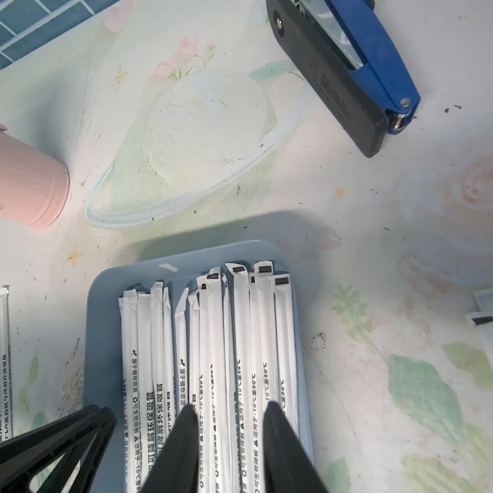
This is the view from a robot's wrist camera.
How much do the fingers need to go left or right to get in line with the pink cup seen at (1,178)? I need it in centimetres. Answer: left 23.8 centimetres
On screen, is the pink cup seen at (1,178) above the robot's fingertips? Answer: yes
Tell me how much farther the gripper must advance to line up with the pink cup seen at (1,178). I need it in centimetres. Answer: 23.4 centimetres
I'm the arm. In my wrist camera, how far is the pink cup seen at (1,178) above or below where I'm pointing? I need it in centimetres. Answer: up 2.4 centimetres
